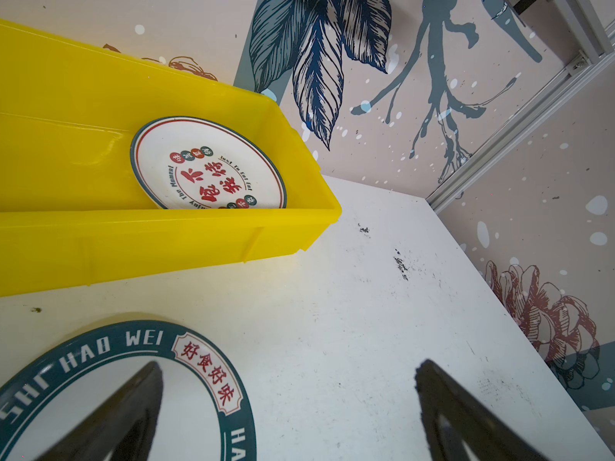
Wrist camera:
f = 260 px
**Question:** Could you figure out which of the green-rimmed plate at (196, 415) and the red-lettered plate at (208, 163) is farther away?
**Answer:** the red-lettered plate

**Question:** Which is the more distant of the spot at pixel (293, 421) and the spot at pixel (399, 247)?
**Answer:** the spot at pixel (399, 247)

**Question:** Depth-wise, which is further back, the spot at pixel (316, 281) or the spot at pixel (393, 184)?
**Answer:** the spot at pixel (393, 184)

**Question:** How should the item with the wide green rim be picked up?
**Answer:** Grip it gently by the rim.

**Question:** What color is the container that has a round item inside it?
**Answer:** Yellow

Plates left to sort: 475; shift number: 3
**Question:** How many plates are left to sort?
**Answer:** 475 plates

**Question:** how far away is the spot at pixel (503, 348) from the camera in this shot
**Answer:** 511 mm

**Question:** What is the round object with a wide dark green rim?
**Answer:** It is a plate with lettering around its rim.

